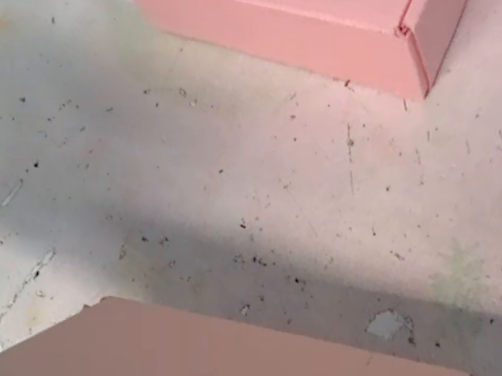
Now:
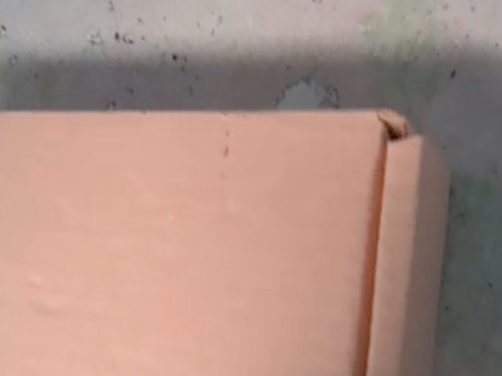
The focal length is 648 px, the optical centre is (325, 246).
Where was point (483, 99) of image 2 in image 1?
out of view
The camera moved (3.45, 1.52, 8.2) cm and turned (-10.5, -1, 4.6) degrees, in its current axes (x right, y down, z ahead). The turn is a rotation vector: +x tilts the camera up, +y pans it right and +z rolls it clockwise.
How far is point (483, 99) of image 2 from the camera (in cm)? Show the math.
Match in image 1: out of view, so can't triangulate
Estimated depth ≈ 14.9 cm
